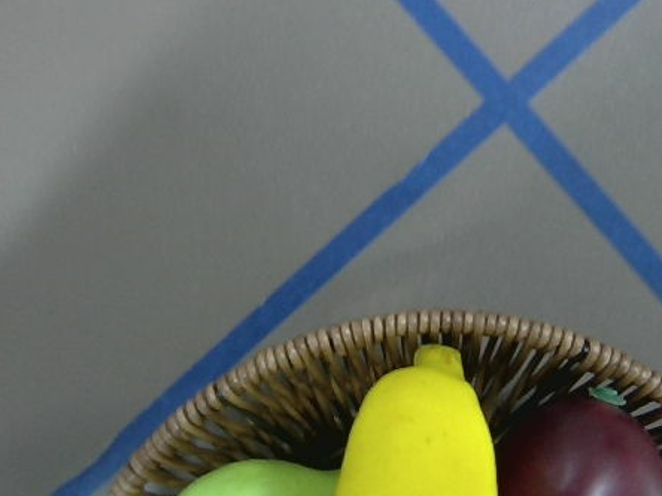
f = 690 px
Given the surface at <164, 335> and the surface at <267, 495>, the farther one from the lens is the surface at <164, 335>.
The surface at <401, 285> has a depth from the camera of 10 inches.
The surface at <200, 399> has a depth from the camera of 8 inches.
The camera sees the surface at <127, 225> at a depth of 10 inches.
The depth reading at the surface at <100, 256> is 10 inches.
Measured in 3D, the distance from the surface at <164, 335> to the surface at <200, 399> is 2 inches.
